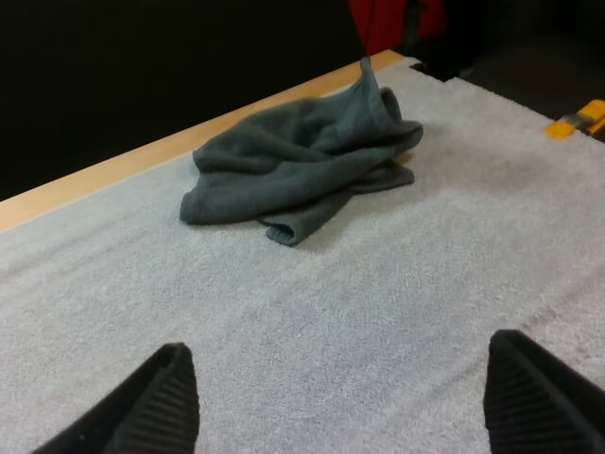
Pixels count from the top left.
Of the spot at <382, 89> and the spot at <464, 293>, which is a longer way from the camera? the spot at <382, 89>
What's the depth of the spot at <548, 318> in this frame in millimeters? 502 mm
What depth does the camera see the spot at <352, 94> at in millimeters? 691 mm
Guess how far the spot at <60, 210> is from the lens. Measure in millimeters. 642 mm
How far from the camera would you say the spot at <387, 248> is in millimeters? 576 mm
